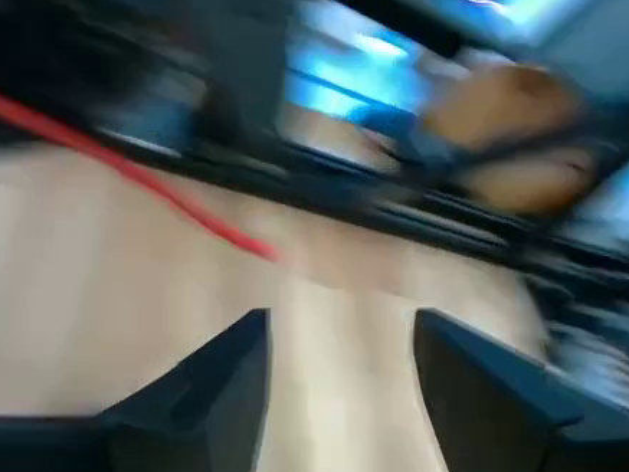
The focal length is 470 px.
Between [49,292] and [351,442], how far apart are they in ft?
0.708

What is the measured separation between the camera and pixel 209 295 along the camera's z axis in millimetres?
330

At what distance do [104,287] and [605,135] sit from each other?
16.40 inches

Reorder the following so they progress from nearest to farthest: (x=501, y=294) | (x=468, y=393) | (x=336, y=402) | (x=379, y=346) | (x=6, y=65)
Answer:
(x=468, y=393) → (x=6, y=65) → (x=336, y=402) → (x=379, y=346) → (x=501, y=294)

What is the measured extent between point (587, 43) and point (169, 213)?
3.964 ft

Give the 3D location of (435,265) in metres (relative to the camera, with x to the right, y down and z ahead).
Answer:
(0.121, 0.030, 0.478)

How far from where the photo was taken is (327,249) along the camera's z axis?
1.372ft

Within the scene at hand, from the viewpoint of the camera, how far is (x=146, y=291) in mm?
308

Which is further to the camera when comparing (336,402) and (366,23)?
(366,23)

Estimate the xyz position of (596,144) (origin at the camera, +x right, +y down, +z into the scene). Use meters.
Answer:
(0.241, -0.078, 0.413)

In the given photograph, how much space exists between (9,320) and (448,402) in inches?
10.37

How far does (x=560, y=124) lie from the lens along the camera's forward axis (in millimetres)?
415

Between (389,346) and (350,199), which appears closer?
(389,346)

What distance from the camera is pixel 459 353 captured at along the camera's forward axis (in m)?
0.079

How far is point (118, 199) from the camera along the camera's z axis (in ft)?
1.140

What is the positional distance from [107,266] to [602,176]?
1.474ft

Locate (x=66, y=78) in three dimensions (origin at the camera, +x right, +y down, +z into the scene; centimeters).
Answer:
(-6.4, -4.1, 11.8)

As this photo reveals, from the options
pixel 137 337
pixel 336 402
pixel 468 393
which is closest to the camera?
pixel 468 393

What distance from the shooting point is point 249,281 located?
1.162 feet

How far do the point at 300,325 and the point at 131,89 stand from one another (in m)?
0.252

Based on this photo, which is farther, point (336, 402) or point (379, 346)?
point (379, 346)

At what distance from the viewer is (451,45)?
704 millimetres

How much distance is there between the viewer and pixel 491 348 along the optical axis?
8.0 cm
